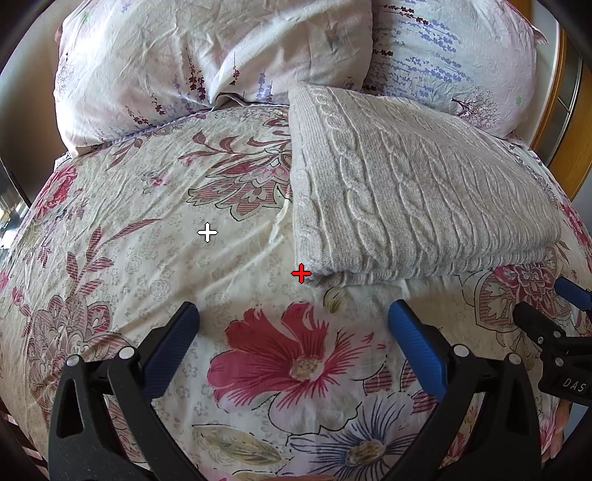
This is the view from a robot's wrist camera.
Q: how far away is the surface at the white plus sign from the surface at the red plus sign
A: The distance separating the surface at the red plus sign and the surface at the white plus sign is roughly 2.8 inches.
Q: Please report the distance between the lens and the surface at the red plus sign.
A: From the lens, the surface at the red plus sign is about 4.1 inches away.
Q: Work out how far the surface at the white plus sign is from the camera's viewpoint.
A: The range from the camera to the surface at the white plus sign is 5.4 inches.
